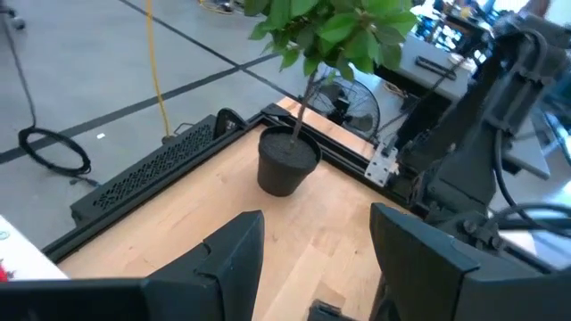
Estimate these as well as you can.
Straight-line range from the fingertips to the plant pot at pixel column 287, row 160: 40 cm.
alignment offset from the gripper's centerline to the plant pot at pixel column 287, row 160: Left: 1 cm / down: 11 cm.
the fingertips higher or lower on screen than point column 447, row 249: Higher.
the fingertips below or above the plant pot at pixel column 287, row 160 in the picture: Below.
